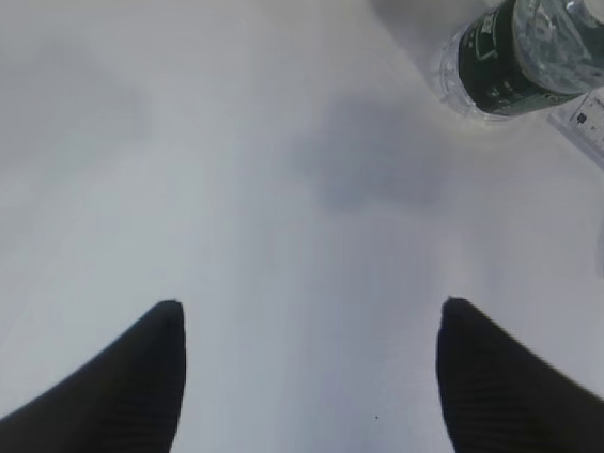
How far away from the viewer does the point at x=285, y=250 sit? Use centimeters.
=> The estimated depth of the point at x=285, y=250 from the camera is 29.9 centimeters.
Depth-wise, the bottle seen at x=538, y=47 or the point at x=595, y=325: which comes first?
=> Looking at the bottle seen at x=538, y=47 and the point at x=595, y=325, what sits nearer the lens is the bottle seen at x=538, y=47.
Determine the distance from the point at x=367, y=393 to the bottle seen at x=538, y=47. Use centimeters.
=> The direct distance between the point at x=367, y=393 and the bottle seen at x=538, y=47 works out to 20.3 centimeters.
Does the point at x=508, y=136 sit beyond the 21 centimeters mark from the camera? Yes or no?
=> Yes.
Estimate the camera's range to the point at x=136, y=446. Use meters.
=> The camera sees the point at x=136, y=446 at a depth of 0.091 meters.
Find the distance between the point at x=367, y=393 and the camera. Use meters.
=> Relative to the camera, the point at x=367, y=393 sits at a depth of 0.309 meters.
